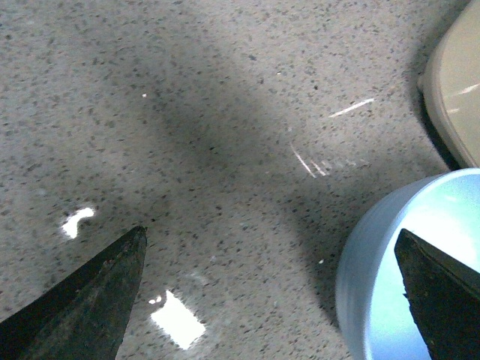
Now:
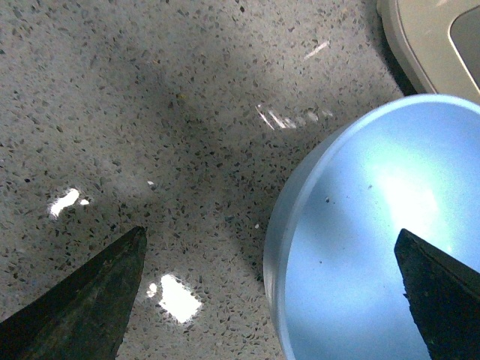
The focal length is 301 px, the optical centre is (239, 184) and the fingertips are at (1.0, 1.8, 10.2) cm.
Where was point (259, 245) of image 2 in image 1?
[323, 278]
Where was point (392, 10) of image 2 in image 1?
[434, 90]
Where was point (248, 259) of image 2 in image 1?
[313, 289]
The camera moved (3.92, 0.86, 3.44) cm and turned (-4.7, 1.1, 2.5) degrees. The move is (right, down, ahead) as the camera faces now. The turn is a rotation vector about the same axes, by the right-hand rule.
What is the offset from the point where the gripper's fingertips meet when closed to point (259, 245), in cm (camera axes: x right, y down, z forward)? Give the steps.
Match in image 1: (323, 278)
Lens distortion: small
Without the rotation = (323, 278) rotated by (4.7, -1.1, -2.5) degrees = (318, 248)
Disparity in x = 318 - 259 = 59 px
Pixels from centre = 318 - 239 = 79 px
Depth = (focal length * move right - pixels from centre * move ahead) / disparity = (301 * 3.92 - 79 * 3.44) / 59 = (1179.92 - 271.76) / 59 = 908.16 / 59 = 15.4 cm
Right of the camera = (x - centre x) * depth / focal length = (259 - 239) * 15.4 / 301 = 1.0 cm
Down from the camera = (y - centre y) * depth / focal length = (245 - 184) * 15.4 / 301 = 3.1 cm
Offset = (right, down, depth) - fingertips = (1.0, 3.1, 15.4) - (1.0, 1.8, 10.2) = (0.0, 1.3, 5.2) cm
Would the fingertips close on that exact spot? no
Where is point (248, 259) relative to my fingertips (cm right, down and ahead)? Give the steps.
Match in image 1: (313, 289)
Lens distortion: small
Without the rotation = (313, 289) rotated by (4.7, -1.1, -2.5) degrees = (309, 259)
Disparity in x = 309 - 248 = 61 px
Pixels from centre = 309 - 239 = 70 px
Depth = (focal length * move right - pixels from centre * move ahead) / disparity = (301 * 3.92 - 70 * 3.44) / 61 = (1179.92 - 240.8) / 61 = 939.12 / 61 = 15.4 cm
Right of the camera = (x - centre x) * depth / focal length = (248 - 239) * 15.4 / 301 = 0.5 cm
Down from the camera = (y - centre y) * depth / focal length = (259 - 184) * 15.4 / 301 = 3.8 cm
Offset = (right, down, depth) - fingertips = (0.5, 3.8, 15.4) - (1.0, 1.8, 10.2) = (-0.5, 2.0, 5.2) cm
Would the fingertips close on that exact spot? no
